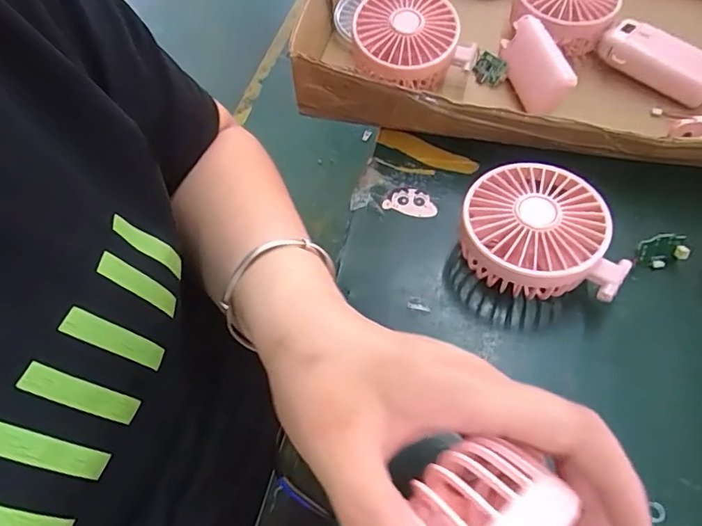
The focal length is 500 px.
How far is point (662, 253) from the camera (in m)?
0.324
